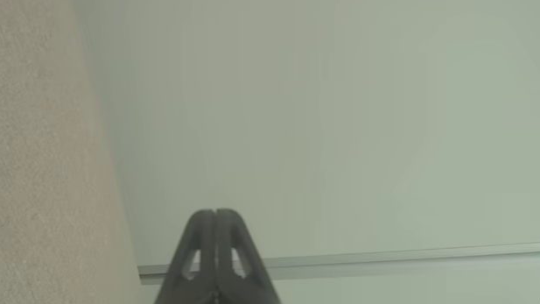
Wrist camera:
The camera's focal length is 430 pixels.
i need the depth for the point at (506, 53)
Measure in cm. 66.1
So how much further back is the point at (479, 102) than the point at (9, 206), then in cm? 45.5
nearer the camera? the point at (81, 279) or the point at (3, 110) point at (3, 110)
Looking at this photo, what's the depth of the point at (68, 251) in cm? 30.5
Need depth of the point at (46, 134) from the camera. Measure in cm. 29.4
